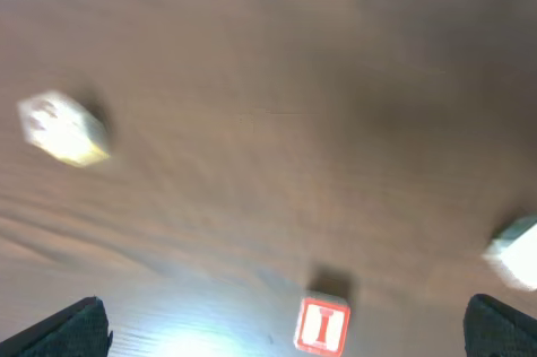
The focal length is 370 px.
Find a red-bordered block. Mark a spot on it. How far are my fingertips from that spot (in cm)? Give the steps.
Where the fingertips would meet: at (279, 324), depth ≈ 9.5 cm
Red-bordered block: at (320, 338), depth ≈ 24.1 cm
Ahead = object depth − fingertip depth = 24.1 − 9.5 = 14.6 cm
Right of the fingertips ≈ 2.7 cm
Down from the fingertips ≈ 6.3 cm
Total distance = √(ahead² + right² + down²) = √(14.6² + 2.7² + 6.3²) = 16.1 cm
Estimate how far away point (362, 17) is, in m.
0.306
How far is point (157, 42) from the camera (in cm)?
31.6
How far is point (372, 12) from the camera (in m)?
0.305
